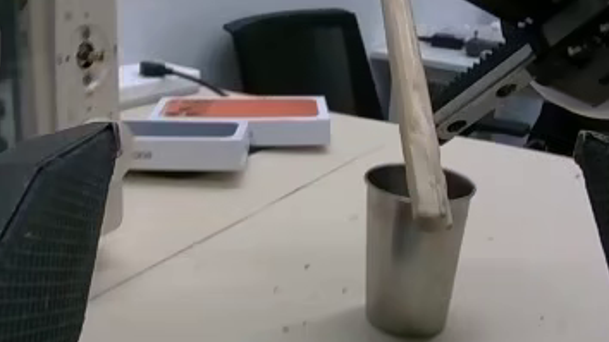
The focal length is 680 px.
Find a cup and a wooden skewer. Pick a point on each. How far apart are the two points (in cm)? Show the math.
Cup: pixel (418, 250), depth ≈ 36.3 cm
Wooden skewer: pixel (405, 21), depth ≈ 14.3 cm
Offset in the image plane ≈ 10.3 cm
Depth offset = 36.3 - 14.3 = 22.0 cm
Total distance = sqrt(offset in the image plane^2 + depth offset^2) = sqrt(10.3^2 + 22.0^2) = 24.3 cm
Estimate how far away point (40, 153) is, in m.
0.079
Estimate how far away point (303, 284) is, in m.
0.429
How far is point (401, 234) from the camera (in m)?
0.365
